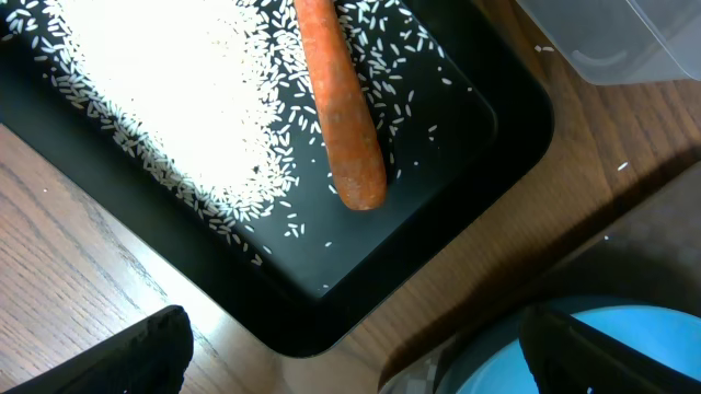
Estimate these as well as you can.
Suppose the carrot stick located at 342,109 is to be moved into the rice located at 164,88's column of the photo. Is the needed shift toward the left?
=> Yes.
Which side edge of the image is the rice located at 164,88 close to, right or left?
=> Left.
